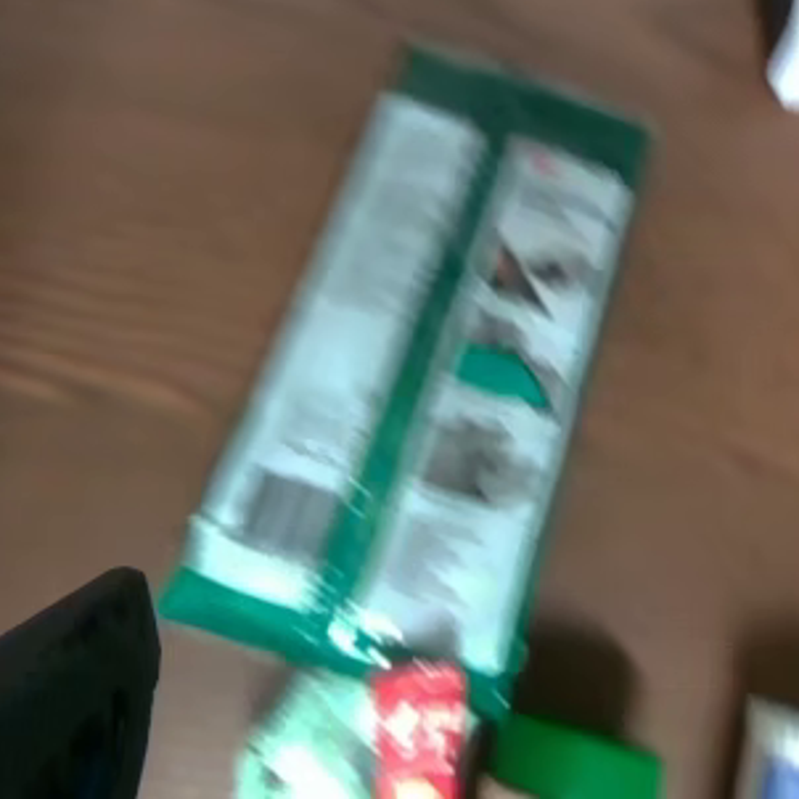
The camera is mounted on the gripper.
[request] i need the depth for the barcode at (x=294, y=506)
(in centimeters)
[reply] Around 34.8 centimeters.
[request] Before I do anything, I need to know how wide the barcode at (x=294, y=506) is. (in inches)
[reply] Around 1.3 inches.
